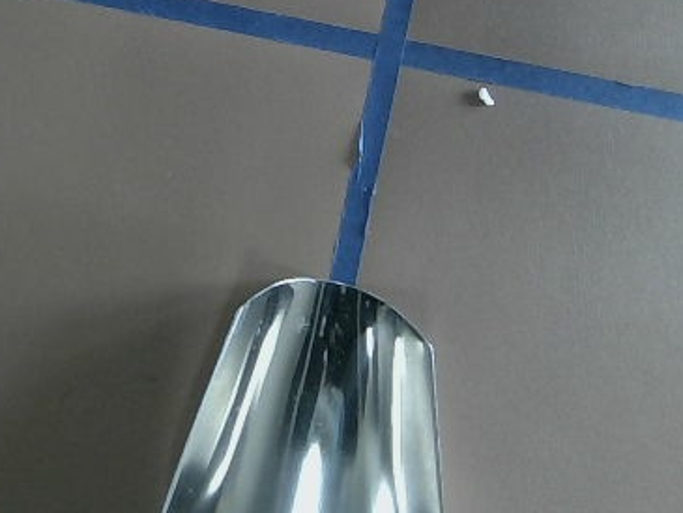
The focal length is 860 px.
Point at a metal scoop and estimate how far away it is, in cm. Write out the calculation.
Position in the image: (304, 495)
Opposite edges: (188, 440), (436, 440)
Size in pixels = 436 - 188 = 248 px
Real size ≈ 8.8 cm
Distance from the camera = focal length · real size / size in pixels = 860 · 8.8 / 248 = 30.5 cm
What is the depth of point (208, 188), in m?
0.323
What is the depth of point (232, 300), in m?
0.322
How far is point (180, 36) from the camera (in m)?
0.326
